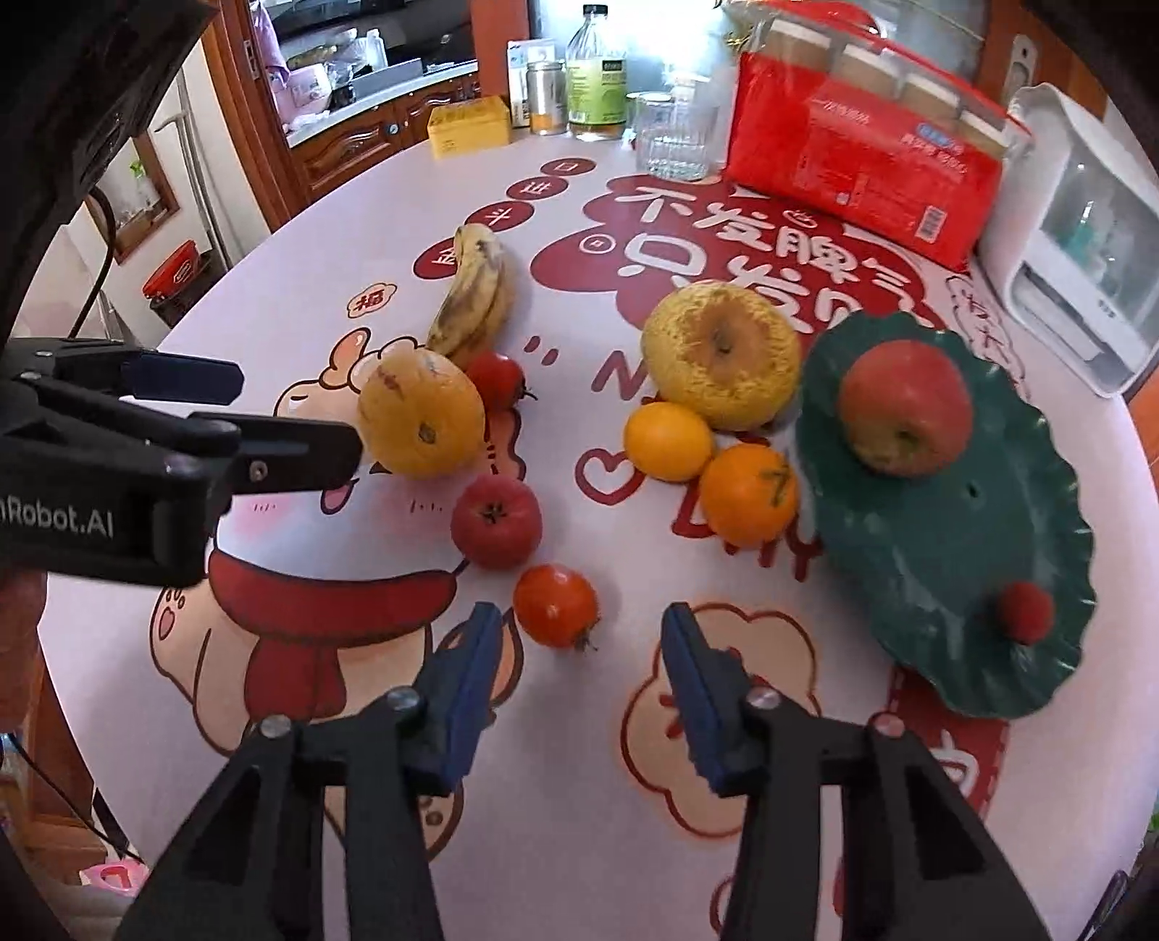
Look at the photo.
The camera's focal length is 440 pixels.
Grasp planning: width of the small red apple in centimetres?
3.3 cm
From where this photo was taken, how far away is the yellow pear in centimetres?
16.1 cm
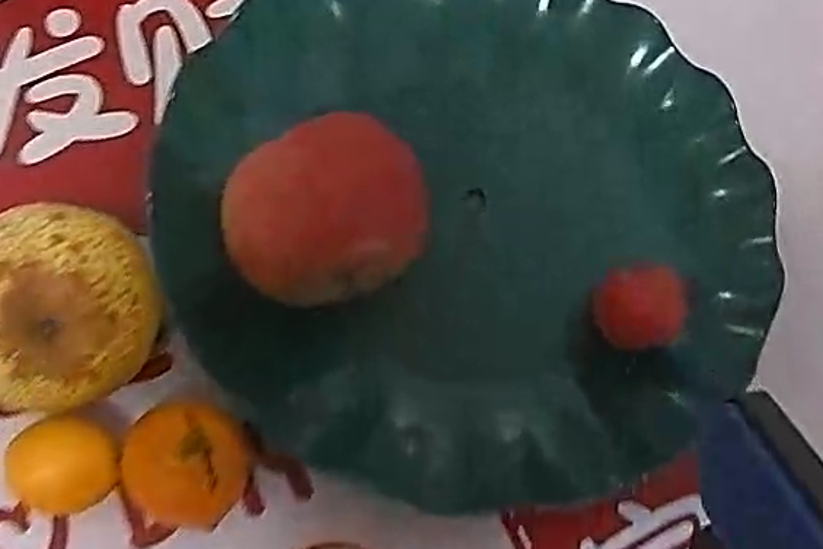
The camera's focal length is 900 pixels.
Grasp planning: width of the big red apple in centimetres?
6.8 cm
From where this photo was taken, how far away is the big red apple in centimetres?
27.0 cm
